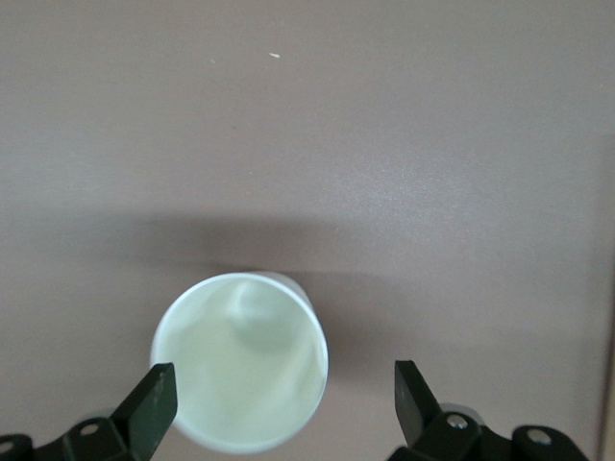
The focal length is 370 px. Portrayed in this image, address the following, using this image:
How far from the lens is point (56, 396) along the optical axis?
0.242 metres

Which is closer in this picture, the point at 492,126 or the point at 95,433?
the point at 95,433

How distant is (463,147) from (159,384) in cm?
20.7

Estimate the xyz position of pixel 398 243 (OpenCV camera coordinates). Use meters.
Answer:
(0.055, 0.007, 0.232)

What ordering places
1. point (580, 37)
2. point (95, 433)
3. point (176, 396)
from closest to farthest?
point (95, 433) < point (176, 396) < point (580, 37)

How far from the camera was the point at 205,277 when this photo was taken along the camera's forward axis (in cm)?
23.8

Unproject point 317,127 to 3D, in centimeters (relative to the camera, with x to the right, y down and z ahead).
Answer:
(0.5, -6.6, 23.2)

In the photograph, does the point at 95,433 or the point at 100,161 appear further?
the point at 100,161

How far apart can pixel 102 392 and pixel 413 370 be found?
210mm

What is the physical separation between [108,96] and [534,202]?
0.910ft

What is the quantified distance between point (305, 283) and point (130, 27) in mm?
198

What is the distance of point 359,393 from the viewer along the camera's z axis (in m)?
0.235

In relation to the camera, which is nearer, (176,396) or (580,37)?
(176,396)

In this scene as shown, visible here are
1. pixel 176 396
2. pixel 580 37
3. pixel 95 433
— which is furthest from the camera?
pixel 580 37

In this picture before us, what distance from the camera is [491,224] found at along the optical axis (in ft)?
0.753

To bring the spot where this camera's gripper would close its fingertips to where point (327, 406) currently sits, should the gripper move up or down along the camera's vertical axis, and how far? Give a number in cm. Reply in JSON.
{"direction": "down", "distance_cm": 5.2}

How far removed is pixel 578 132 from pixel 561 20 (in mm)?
68

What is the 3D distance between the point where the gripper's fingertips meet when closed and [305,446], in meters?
0.107

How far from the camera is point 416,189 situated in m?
0.231

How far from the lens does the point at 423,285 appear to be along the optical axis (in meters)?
0.232

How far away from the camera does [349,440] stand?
0.236 m

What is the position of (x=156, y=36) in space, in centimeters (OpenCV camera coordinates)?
(-9.8, -12.4, 23.5)

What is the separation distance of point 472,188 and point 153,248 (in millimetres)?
205

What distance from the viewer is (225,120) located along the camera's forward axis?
0.769 feet

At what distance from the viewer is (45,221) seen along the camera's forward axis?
24.0cm

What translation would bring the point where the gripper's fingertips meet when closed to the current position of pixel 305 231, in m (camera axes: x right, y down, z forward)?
(0.008, -0.060, 0.070)

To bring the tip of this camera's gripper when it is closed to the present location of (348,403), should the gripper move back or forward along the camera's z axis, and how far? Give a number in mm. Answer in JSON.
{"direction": "forward", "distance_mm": 72}
